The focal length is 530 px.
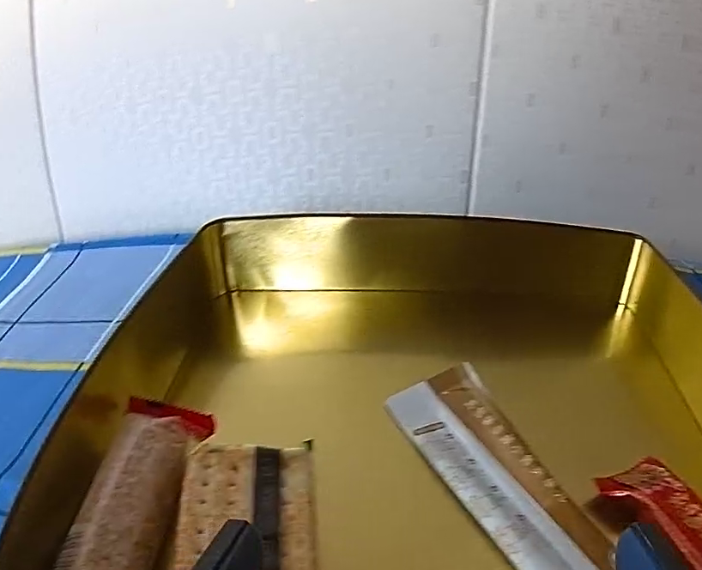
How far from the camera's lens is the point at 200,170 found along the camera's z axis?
17.30 inches

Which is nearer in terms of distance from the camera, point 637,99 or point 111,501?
point 111,501

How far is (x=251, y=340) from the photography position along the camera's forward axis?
11.59 inches

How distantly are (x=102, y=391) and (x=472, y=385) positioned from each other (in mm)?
163

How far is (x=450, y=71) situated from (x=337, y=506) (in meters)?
0.33

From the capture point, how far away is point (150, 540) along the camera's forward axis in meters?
0.15

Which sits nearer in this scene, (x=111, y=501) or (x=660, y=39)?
(x=111, y=501)

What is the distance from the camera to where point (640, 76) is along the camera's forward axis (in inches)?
14.27

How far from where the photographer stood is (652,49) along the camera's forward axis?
1.145ft

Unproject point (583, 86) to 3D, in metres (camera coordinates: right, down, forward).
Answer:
(0.177, -0.167, 0.375)

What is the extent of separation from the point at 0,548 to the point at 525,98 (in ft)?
1.39

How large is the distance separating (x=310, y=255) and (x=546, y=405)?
0.17 m

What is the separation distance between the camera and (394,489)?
0.20m

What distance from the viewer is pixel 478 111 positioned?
1.307ft

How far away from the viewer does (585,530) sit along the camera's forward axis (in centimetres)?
15.3

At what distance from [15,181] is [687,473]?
589 mm

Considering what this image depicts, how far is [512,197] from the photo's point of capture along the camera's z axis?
1.402 feet

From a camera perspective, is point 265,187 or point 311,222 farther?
point 265,187

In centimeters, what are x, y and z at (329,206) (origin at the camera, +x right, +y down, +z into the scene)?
(-1.9, -6.7, 44.7)

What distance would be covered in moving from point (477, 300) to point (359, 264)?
0.08m

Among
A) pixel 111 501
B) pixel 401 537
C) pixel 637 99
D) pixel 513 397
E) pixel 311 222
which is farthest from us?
pixel 637 99

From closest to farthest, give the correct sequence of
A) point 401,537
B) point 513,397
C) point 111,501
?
point 111,501 < point 401,537 < point 513,397

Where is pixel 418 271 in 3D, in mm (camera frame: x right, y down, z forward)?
(42, -8, 330)
